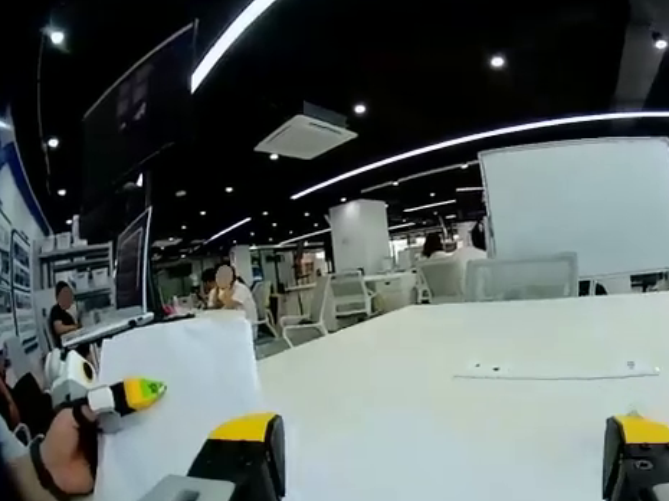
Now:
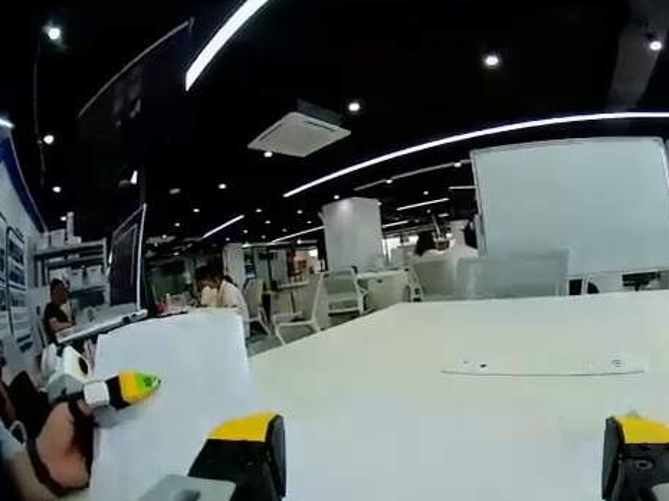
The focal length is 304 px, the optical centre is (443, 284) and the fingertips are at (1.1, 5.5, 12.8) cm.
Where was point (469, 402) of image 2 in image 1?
[480, 407]
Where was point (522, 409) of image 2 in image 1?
[534, 414]
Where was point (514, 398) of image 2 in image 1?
[525, 402]
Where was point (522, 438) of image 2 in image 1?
[535, 444]
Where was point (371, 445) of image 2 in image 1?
[381, 452]
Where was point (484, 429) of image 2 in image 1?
[495, 435]
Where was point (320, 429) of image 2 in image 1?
[327, 434]
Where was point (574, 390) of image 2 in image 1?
[586, 395]
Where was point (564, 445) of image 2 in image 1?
[577, 451]
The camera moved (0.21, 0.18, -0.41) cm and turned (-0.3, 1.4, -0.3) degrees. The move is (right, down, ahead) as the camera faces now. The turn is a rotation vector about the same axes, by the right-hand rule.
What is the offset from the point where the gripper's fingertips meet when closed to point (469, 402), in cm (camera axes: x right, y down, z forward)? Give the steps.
Match in image 1: (480, 407)
Lens distortion: small
With the camera's turn undone = (480, 407) rotated by (0.3, -1.4, 0.3) degrees = (472, 405)
Parallax in x = 472 - 469 = 3 px, too small to triangulate
Estimated depth ≈ 34.2 cm
Right of the camera ≈ 3.1 cm
Down from the camera ≈ 14.0 cm
From the fingertips = (right, down, depth) - fingertips = (3.1, 14.0, 34.2) - (1.1, 5.5, 12.8) = (2.0, 8.5, 21.4) cm
Is that point where the fingertips would close? no
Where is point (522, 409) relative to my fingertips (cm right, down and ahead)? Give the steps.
Match in image 1: (534, 414)
Lens distortion: too large to triangulate
Estimated depth ≈ 30.7 cm
Right of the camera ≈ 8.7 cm
Down from the camera ≈ 13.7 cm
From the fingertips = (right, down, depth) - fingertips = (8.7, 13.7, 30.7) - (1.1, 5.5, 12.8) = (7.6, 8.2, 17.9) cm
Is that point where the fingertips would close? no
